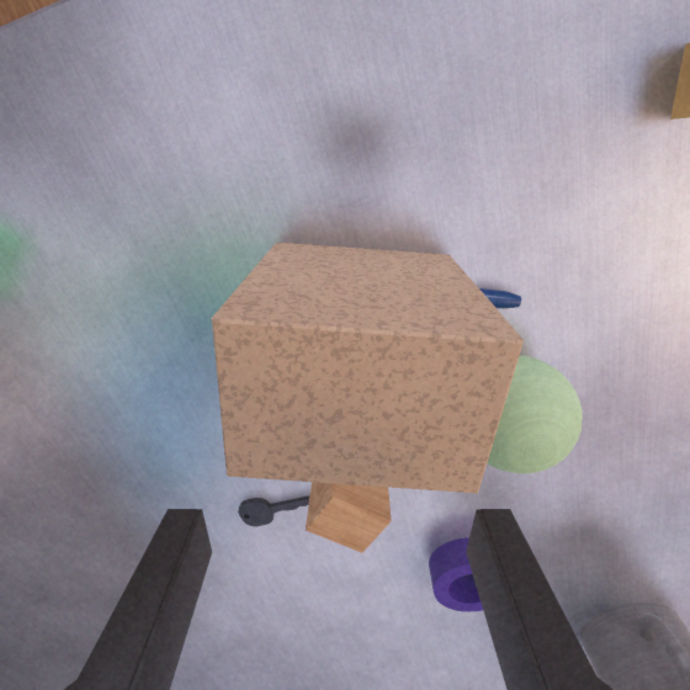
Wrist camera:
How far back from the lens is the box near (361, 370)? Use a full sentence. The picture puts the box near (361, 370) at a depth of 10.5 cm.
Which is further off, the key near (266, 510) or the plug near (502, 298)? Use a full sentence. Between the key near (266, 510) and the plug near (502, 298), the one lying at greater depth is the key.
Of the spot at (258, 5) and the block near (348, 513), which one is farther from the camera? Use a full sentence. Between the block near (348, 513) and the spot at (258, 5), the one lying at greater depth is the block near (348, 513).
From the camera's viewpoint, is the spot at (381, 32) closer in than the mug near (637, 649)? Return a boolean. true
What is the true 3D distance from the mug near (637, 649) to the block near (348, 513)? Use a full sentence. The distance from the mug near (637, 649) to the block near (348, 513) is 24.8 cm.
